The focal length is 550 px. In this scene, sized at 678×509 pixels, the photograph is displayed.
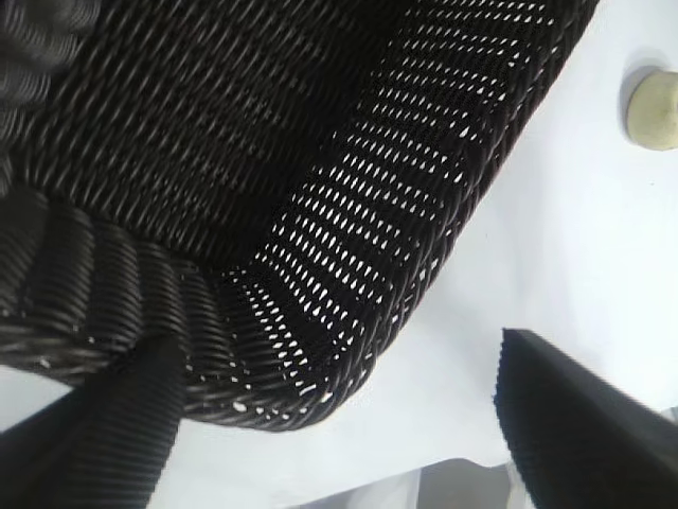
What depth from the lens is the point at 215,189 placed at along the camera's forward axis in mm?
290

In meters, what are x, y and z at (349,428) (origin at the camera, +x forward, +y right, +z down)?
(0.403, 0.003, 0.139)

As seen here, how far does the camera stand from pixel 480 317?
1.428 feet

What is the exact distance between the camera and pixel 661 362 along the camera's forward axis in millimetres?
589

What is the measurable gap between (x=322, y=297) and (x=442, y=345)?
18.5 cm

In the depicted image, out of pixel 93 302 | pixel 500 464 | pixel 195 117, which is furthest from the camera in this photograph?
pixel 500 464

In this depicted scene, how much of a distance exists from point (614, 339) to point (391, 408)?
0.839 ft

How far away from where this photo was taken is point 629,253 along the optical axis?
504 mm

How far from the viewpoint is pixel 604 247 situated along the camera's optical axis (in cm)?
48.3

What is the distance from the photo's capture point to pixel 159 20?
10.02 inches

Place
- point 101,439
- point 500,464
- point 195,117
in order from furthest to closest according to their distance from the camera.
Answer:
point 500,464 > point 195,117 > point 101,439

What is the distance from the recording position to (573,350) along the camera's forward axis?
1.661 ft

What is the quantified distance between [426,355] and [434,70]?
0.221 m

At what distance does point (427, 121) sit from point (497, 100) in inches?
1.44

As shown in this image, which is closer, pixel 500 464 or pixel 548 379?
pixel 548 379

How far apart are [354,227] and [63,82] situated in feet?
0.482

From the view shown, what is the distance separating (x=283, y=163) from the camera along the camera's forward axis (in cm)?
30.3

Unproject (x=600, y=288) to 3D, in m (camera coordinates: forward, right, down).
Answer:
(0.498, 0.230, 0.044)

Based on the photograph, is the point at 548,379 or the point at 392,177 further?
the point at 392,177

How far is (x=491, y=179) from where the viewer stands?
0.248 meters

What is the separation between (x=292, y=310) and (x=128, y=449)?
18.9 cm

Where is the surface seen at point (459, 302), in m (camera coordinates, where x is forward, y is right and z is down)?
(0.419, 0.087, 0.048)

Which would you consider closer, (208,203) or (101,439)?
(101,439)
